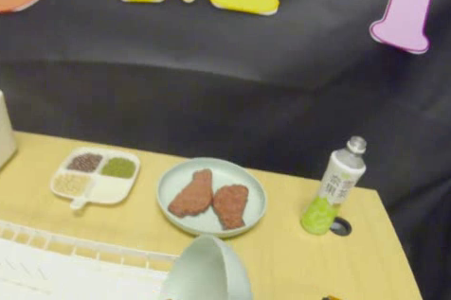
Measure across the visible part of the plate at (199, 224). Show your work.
Physical span: about 20.4 cm
Edges: (157, 191), (265, 203)
Apparent span = sqrt((265 - 157)^2 + (203 - 191)^2) = 109 px
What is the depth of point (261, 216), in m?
0.52
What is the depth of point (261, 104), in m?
0.67
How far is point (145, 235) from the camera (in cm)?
47.9
